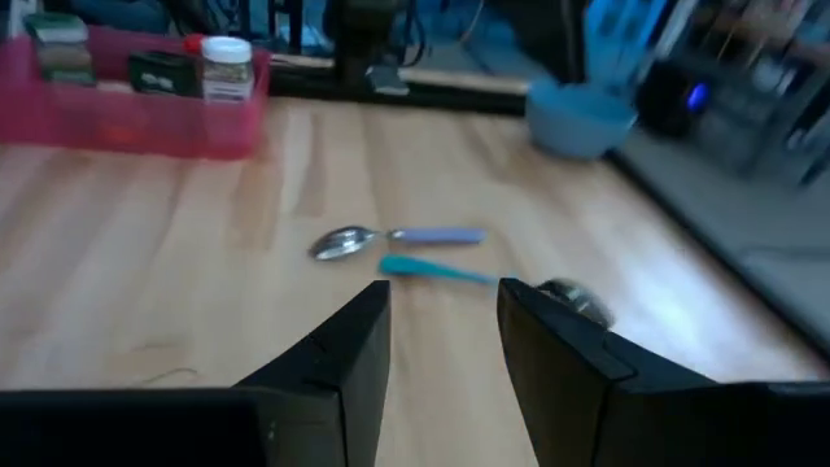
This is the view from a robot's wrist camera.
lateral gap from the fingertips to the thin shiny utensil located at (x=344, y=240) ... left 7.0 centimetres
lateral gap from the fingertips to the teal handle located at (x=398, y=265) ... left 2.2 centimetres
fingers to the thin shiny utensil located at (x=344, y=240) forward along the gripper's pointing direction ... 24.7 centimetres
